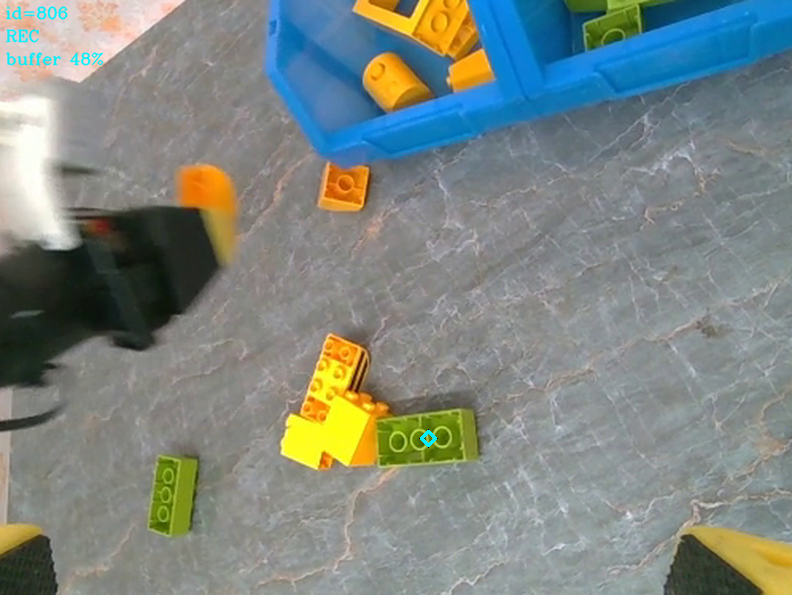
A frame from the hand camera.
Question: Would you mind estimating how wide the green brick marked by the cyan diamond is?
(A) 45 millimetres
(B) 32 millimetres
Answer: (B) 32 millimetres

